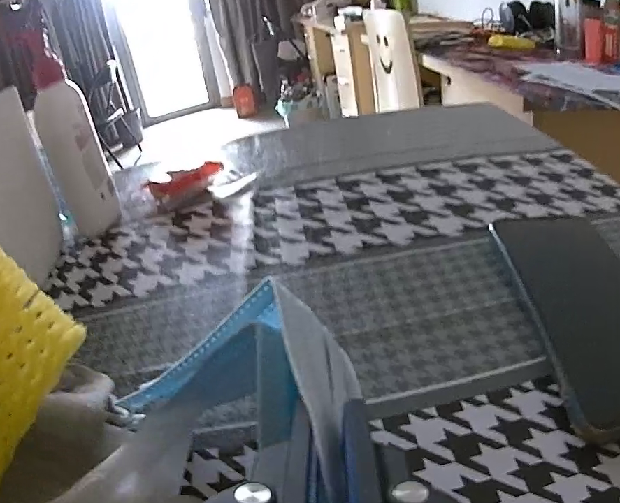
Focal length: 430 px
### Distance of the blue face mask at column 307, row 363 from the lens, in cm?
About 11.7 centimeters.

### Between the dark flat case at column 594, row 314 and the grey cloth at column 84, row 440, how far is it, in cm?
approx 24.9 centimeters

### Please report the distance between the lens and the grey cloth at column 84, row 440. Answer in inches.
Maybe 6.0 inches.

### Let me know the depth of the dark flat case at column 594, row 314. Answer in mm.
181 millimeters, roughly.

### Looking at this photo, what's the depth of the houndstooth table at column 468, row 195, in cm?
About 31.7 centimeters.

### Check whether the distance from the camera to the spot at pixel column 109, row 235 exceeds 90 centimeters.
No.

